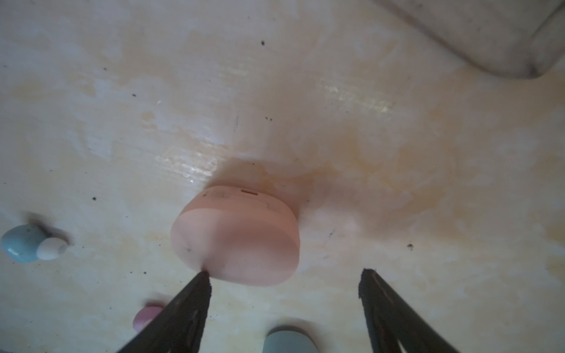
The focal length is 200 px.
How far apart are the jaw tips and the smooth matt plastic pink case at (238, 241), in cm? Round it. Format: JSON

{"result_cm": 3}

